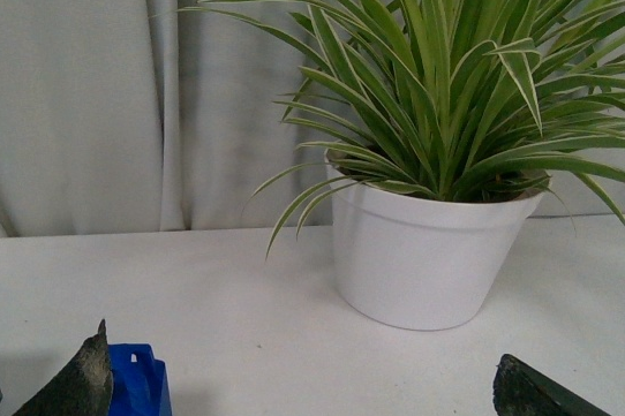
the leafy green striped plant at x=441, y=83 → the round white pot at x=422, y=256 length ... 13 centimetres.
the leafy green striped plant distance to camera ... 32 centimetres.
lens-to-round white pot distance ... 36 centimetres.
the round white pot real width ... 14 centimetres.
